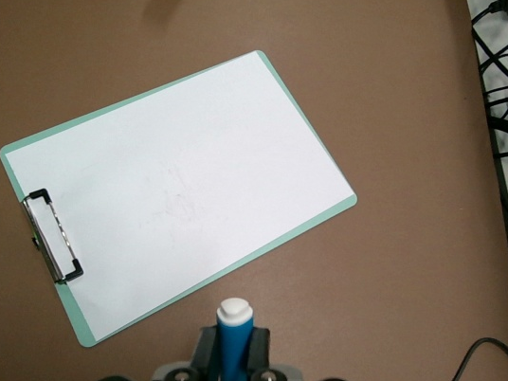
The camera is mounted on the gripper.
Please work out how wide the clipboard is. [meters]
About 0.306 m

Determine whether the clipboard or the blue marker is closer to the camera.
The blue marker

